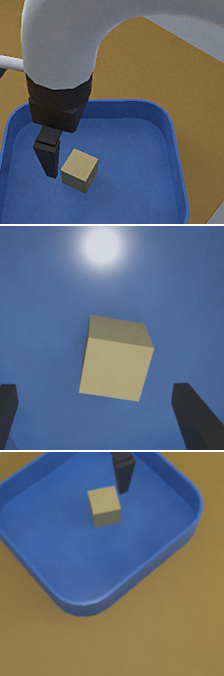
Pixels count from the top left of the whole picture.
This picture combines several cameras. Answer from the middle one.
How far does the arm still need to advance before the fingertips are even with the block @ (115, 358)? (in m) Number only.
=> 0.05
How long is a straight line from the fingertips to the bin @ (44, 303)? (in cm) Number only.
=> 11
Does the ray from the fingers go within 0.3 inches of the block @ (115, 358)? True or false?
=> False
